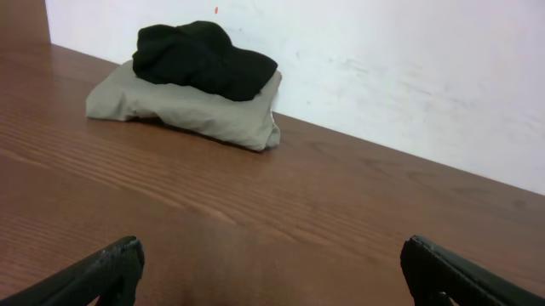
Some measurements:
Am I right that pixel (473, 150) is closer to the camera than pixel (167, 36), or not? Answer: No
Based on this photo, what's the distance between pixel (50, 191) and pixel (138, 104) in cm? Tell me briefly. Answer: The segment joining pixel (50, 191) and pixel (138, 104) has a length of 16.5 cm.
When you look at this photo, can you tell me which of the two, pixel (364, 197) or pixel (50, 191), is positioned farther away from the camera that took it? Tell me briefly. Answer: Between pixel (364, 197) and pixel (50, 191), the greater distance from the camera belongs to pixel (364, 197).
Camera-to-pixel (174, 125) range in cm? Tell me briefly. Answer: From where the picture was taken, pixel (174, 125) is about 43.1 cm away.
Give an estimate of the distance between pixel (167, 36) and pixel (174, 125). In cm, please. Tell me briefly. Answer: The 3D distance between pixel (167, 36) and pixel (174, 125) comes to 14.0 cm.
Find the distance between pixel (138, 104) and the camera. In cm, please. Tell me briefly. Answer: Relative to the camera, pixel (138, 104) sits at a depth of 40.5 cm.
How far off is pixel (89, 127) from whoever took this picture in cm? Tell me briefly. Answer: The estimated depth of pixel (89, 127) from the camera is 39.7 cm.
